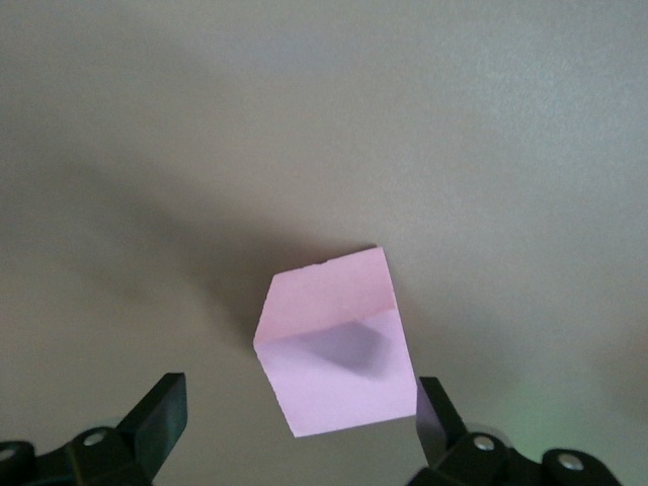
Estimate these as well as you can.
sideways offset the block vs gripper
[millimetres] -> 11 right
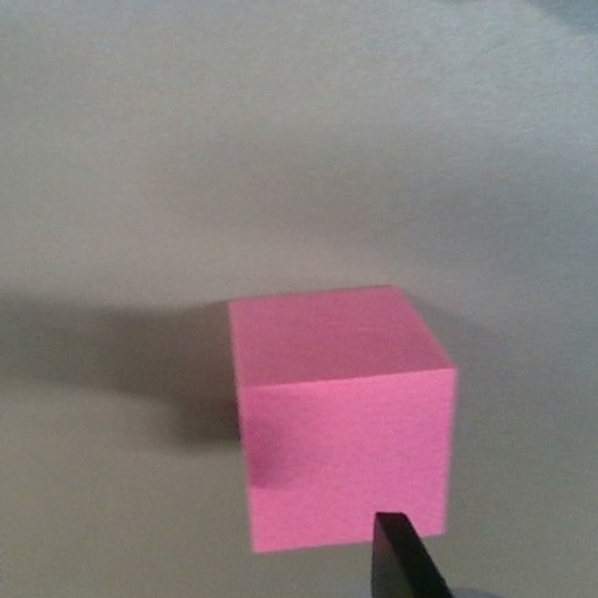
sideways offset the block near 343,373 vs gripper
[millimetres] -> 42 right
